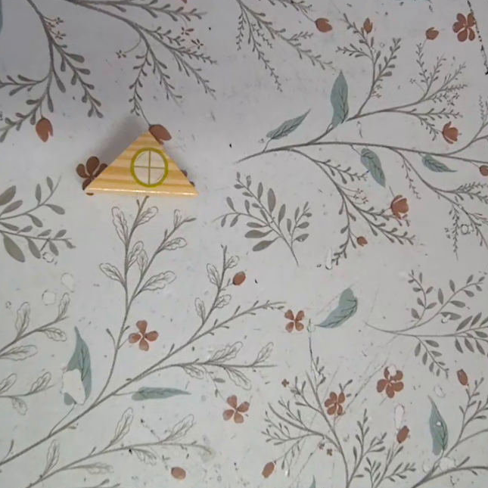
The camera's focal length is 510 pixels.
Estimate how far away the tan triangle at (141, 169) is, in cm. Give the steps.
Real size ~ 2.7 cm
Endpoints: (141, 193), (143, 133)
Apparent size = sqrt((143 - 141)**2 + (193 - 133)**2) = 60 px
Depth = focal length * real size / apparent size = 510 * 2.7 / 60 = 22.9 cm
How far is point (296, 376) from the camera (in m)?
0.279
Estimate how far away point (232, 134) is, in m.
0.272
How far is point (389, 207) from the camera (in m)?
0.293
